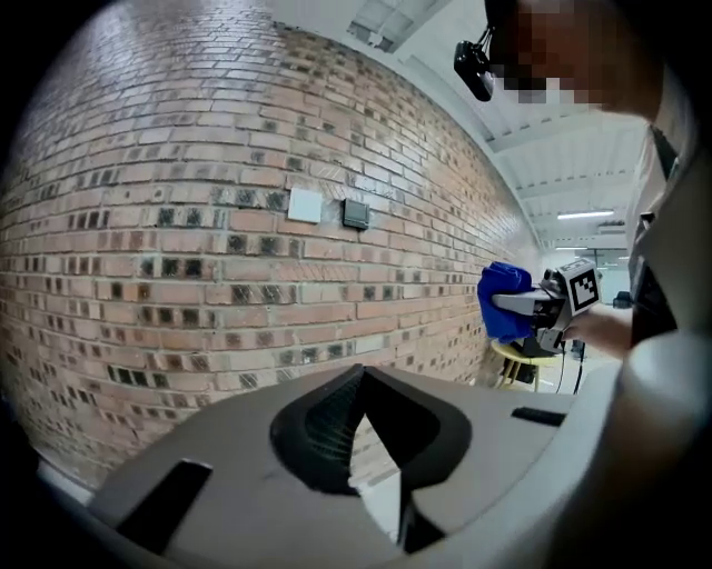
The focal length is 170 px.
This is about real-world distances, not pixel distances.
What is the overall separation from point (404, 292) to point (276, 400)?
0.613 m

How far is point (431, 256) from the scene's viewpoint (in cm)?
71.1

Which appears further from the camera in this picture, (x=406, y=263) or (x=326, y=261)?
(x=406, y=263)

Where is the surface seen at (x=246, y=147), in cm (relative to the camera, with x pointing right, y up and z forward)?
(-29.9, 36.8, 32.8)

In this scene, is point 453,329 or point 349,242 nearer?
point 349,242

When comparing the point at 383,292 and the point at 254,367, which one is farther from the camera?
the point at 383,292

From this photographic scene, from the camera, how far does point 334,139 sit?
0.449 m

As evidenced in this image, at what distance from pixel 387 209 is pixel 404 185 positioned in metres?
0.158

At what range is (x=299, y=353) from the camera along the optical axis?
44.8cm

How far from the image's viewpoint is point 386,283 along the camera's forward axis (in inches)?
23.15

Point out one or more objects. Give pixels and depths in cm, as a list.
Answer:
- cloth [503,321]: 22.1 cm
- panel [354,215]: 49.4 cm

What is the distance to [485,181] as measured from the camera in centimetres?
110.1

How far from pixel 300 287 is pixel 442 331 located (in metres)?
0.733

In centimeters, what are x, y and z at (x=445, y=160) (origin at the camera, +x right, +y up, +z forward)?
(50.4, 70.8, 77.1)

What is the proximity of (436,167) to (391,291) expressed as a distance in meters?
0.711

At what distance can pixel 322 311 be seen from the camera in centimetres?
47.6

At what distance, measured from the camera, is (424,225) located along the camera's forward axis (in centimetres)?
68.0

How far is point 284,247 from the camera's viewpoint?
1.353 ft
